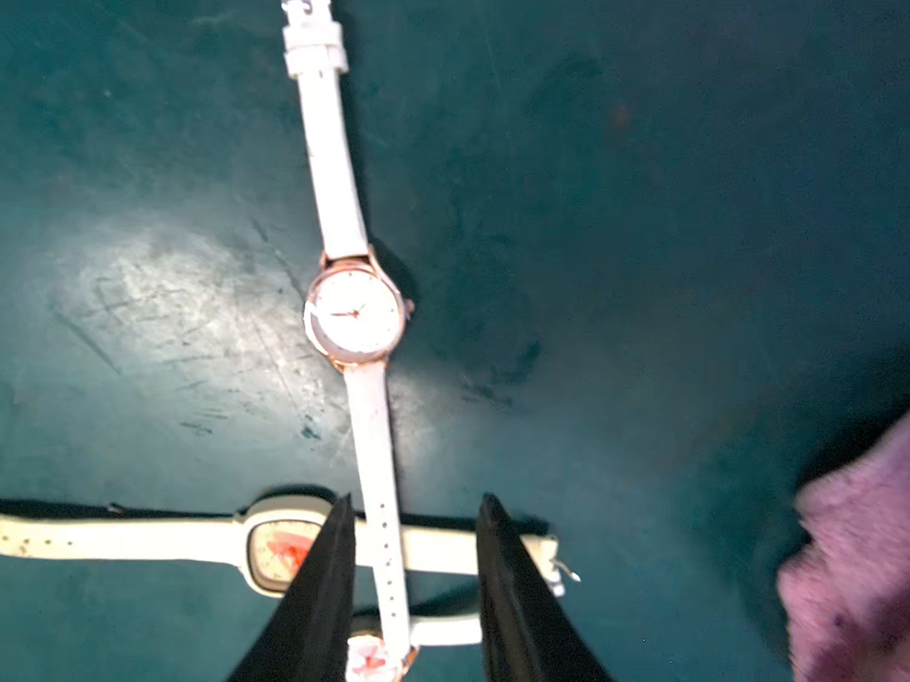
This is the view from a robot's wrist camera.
With 12 o'clock as straight ahead, which is closer to the direction of the cream-strapped square watch near 78,537 for a viewer at the camera looking where it looks: 3 o'clock or 9 o'clock? Format: JSON
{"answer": "9 o'clock"}
If this image were rotated a full 360 degrees, on which side of the slim white-strapped wristwatch near 357,313 would the cream-strapped square watch near 78,537 be, right or left? Format: JSON
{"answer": "left"}
